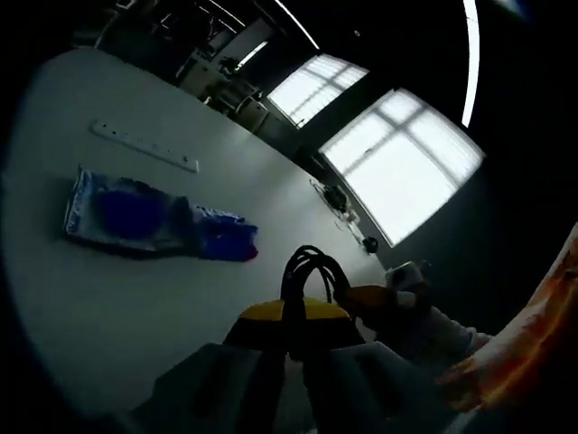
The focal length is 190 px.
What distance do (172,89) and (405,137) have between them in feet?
8.61

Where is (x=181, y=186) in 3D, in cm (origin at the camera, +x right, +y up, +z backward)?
(-22.3, 5.7, -32.9)

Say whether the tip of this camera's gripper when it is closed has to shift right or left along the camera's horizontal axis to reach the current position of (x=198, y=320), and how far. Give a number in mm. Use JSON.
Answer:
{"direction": "left", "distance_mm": 121}

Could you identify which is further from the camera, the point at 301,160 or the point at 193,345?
the point at 301,160

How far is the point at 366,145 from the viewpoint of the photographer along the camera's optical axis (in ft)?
7.98

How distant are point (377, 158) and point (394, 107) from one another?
96.9cm

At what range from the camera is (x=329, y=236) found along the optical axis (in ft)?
2.86

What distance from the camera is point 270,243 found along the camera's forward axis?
0.46 metres

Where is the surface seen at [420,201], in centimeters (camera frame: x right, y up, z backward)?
(149.6, 16.9, -191.2)

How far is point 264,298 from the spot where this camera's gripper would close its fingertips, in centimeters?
22.3

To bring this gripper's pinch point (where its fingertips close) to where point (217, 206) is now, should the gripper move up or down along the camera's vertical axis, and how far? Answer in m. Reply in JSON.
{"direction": "up", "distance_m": 0.069}

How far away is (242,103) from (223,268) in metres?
3.24

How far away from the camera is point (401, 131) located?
217.3 cm

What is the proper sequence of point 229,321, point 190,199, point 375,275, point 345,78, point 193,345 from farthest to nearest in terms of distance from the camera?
point 345,78 → point 375,275 → point 190,199 → point 229,321 → point 193,345

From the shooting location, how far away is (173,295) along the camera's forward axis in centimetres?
19.2

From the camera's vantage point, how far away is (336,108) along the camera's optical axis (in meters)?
2.75

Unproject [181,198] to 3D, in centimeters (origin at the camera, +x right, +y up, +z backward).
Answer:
(-19.3, 2.9, -28.7)

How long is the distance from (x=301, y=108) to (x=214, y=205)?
11.349 feet

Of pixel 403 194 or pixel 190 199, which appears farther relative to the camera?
pixel 403 194

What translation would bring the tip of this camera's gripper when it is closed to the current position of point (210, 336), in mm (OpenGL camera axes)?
(-105, -105, -68)

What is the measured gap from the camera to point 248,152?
2.536 feet

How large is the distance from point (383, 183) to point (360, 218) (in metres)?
0.54

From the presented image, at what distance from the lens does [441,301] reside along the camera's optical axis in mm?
1459

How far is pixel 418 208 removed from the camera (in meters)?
1.91

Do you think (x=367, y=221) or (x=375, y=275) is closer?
(x=375, y=275)

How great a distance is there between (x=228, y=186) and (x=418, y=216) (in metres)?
2.16

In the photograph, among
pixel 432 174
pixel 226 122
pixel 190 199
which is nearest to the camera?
pixel 190 199
